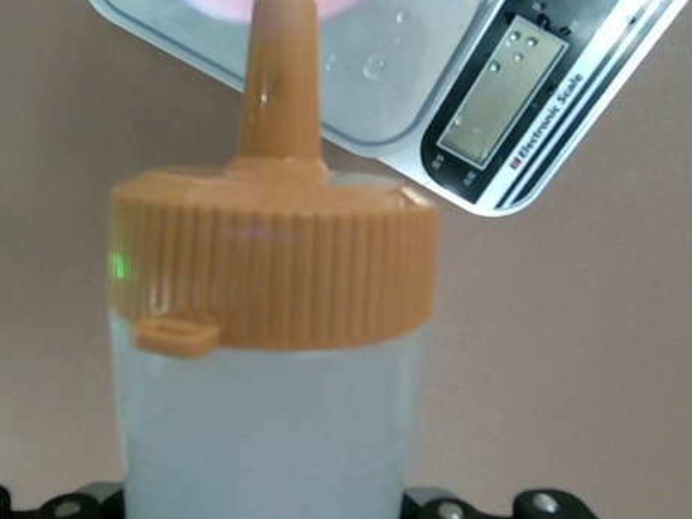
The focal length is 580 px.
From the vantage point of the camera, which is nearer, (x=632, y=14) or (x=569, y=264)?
(x=632, y=14)

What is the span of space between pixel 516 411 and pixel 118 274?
273 millimetres

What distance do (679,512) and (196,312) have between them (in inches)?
13.31

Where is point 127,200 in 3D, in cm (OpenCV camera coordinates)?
(-2.8, -0.8, 7.4)

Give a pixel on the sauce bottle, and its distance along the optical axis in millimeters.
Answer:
(273,390), 75 millimeters

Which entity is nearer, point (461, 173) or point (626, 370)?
point (461, 173)

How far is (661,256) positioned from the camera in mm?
255

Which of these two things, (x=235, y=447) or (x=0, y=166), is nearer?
(x=235, y=447)

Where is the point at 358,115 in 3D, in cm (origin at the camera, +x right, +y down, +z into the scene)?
(0.5, -5.4, 21.6)

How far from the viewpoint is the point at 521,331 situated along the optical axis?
28.7cm

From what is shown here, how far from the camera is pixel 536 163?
227mm

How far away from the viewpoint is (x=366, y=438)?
8.5 cm

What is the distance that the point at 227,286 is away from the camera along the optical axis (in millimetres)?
70

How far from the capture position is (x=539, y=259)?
26.8 cm

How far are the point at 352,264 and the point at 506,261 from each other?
0.212 meters

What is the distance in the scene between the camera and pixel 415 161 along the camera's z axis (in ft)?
0.775

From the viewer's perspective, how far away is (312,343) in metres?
0.073

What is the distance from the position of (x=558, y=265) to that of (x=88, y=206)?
0.791ft
